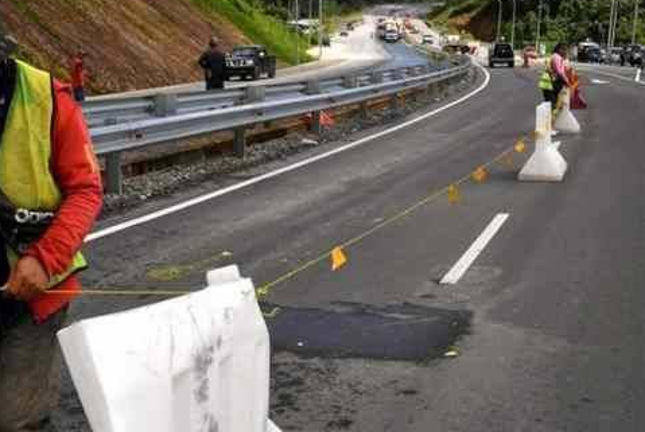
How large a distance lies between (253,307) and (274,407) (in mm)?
1604

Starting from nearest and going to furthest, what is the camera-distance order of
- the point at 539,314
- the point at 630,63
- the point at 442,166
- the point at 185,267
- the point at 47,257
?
the point at 47,257 < the point at 539,314 < the point at 185,267 < the point at 442,166 < the point at 630,63

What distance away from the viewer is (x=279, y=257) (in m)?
8.29

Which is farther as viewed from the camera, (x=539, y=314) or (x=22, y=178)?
(x=539, y=314)

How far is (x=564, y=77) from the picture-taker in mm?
16620

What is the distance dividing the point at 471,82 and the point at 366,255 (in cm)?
3404

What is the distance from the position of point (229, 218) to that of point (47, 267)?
22.5 ft

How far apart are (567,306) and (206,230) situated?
12.7 feet

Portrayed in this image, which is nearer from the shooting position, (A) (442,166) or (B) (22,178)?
(B) (22,178)

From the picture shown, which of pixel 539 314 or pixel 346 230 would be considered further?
pixel 346 230

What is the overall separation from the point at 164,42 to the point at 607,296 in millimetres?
37377

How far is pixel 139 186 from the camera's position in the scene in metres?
12.1

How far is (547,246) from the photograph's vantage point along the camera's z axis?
8536 millimetres

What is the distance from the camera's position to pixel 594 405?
482 cm

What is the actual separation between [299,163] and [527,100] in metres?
16.4

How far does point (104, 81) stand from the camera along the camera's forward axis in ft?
113

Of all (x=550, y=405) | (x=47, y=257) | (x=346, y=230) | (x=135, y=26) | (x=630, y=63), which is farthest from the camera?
(x=630, y=63)

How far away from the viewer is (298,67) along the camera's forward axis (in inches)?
2647

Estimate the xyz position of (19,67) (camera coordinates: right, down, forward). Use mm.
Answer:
(-983, -480, 3358)

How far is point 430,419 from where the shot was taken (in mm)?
4727

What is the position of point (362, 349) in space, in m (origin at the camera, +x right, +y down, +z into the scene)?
(0.23, 0.77, 5.80)

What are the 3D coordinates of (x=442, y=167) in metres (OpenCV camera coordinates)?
(1.66, -0.67, 13.98)

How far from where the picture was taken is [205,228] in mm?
9531
